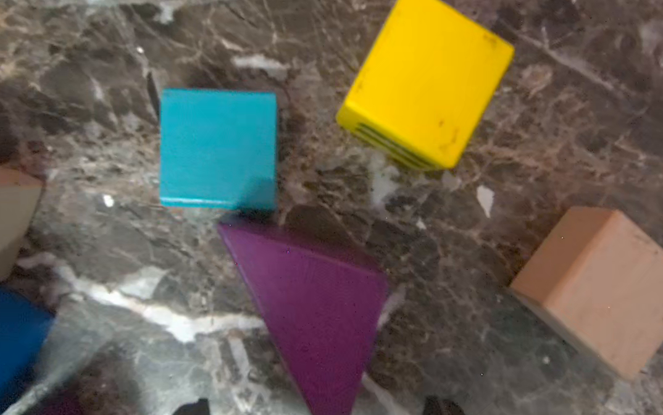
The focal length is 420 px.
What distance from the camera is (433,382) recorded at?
126 mm

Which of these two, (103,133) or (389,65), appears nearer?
(389,65)

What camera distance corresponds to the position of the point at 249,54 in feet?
0.389

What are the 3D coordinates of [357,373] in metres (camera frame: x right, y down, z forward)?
(0.005, 0.034, 0.093)

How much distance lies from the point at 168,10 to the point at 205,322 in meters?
0.086

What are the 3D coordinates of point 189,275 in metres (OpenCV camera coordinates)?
(-0.042, 0.018, 0.120)

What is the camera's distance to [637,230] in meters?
0.108

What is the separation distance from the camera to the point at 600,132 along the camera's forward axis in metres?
0.126

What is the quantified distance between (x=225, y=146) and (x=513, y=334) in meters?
0.097

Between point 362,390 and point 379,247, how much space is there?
0.040 meters

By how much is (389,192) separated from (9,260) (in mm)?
109

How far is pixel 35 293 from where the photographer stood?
0.117m

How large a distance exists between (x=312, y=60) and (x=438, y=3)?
0.133 ft

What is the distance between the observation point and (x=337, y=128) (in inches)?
4.76

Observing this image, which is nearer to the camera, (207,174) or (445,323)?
(207,174)

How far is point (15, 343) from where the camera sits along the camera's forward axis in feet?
0.340

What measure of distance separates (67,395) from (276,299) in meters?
0.075

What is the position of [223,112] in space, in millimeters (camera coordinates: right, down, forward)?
(-28, -23, 105)

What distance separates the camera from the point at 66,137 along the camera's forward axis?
0.381ft

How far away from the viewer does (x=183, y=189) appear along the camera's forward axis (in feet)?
0.341

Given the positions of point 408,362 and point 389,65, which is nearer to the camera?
point 389,65
